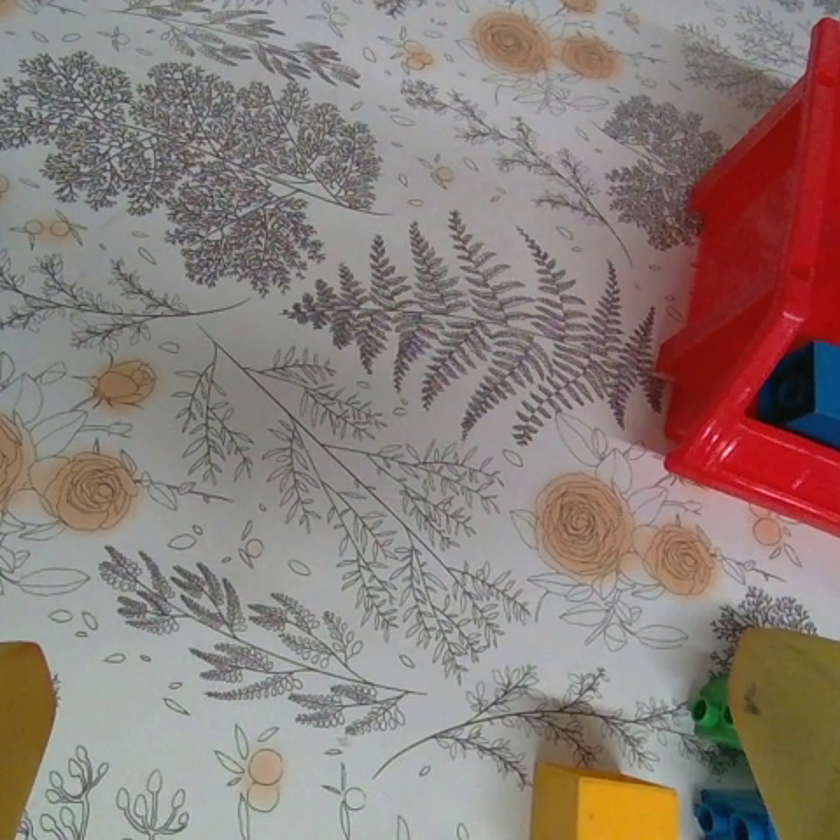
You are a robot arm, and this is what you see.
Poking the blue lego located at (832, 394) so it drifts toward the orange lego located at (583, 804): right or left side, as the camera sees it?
right
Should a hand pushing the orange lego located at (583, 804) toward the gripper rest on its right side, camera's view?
yes
